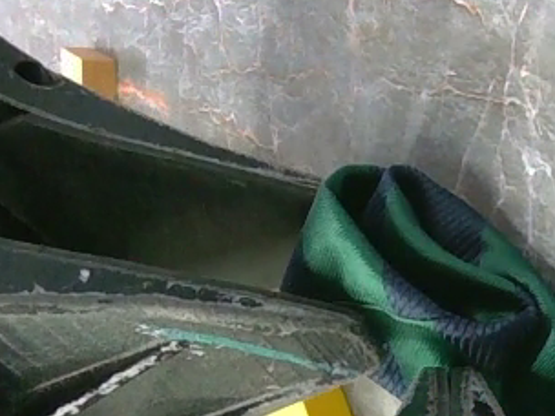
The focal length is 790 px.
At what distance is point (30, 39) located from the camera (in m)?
0.425

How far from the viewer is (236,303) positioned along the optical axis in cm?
14.2

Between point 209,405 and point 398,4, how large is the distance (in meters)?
0.091

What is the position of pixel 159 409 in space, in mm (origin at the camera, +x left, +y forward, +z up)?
(22, 159, -39)

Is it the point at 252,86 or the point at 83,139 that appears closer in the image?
the point at 83,139

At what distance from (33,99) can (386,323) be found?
0.085m

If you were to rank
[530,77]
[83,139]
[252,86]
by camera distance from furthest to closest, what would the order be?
[252,86] > [83,139] > [530,77]

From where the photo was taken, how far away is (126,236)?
0.608ft

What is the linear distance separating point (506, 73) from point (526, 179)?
0.020 m

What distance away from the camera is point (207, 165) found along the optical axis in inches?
6.72

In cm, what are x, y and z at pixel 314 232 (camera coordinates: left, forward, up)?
(-0.7, 14.7, -0.5)

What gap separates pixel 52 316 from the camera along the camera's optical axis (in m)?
0.145

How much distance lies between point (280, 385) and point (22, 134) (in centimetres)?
7.2

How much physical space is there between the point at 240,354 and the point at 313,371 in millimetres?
14

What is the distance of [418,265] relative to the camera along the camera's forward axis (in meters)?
0.138

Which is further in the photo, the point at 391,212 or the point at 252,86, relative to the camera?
the point at 252,86

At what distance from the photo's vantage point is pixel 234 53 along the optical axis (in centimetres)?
23.8

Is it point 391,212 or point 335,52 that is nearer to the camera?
point 391,212

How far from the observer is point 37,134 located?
17.3cm

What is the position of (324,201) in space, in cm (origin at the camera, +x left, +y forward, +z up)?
(-0.9, 14.6, 0.1)

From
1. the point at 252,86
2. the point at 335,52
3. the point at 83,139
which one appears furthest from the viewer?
the point at 252,86

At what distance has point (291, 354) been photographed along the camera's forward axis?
144 millimetres

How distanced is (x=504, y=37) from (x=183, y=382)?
0.087 meters
